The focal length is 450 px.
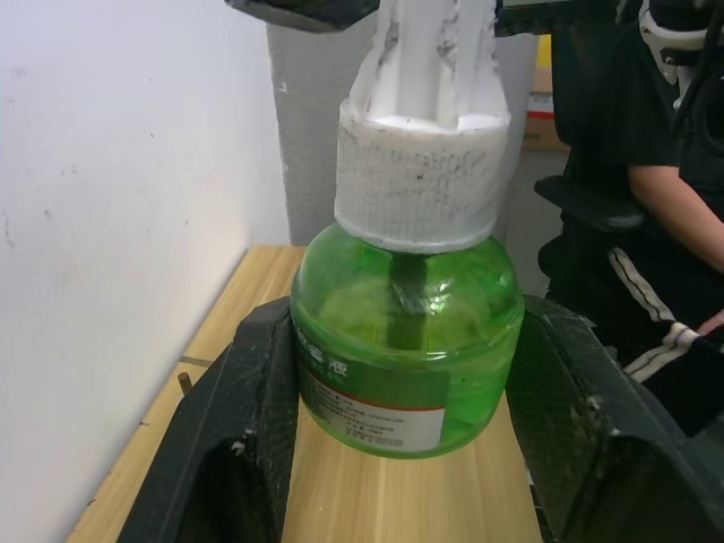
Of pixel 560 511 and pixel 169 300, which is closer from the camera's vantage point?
pixel 560 511

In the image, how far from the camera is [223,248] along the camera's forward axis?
50.6 centimetres

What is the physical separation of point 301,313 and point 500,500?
0.271 m

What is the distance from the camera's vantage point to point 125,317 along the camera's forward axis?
328 mm

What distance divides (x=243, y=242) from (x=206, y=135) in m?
0.153

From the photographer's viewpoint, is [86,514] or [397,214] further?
[86,514]

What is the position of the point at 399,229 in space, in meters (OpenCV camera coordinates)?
(0.006, -0.005, 0.063)

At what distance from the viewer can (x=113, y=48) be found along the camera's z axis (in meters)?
0.309

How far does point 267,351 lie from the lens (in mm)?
71

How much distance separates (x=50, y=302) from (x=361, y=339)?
0.262 meters

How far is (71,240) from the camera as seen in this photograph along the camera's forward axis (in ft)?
0.901

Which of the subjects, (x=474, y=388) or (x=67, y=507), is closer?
(x=474, y=388)

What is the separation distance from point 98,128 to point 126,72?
5.5 cm

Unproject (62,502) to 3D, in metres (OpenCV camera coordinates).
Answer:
(-0.181, 0.146, 0.273)

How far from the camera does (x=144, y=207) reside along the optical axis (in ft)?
1.145

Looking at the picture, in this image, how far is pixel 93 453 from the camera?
298 mm

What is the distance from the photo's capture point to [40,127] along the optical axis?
9.82 inches

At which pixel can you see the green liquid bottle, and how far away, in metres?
(405, 346), 0.067 metres
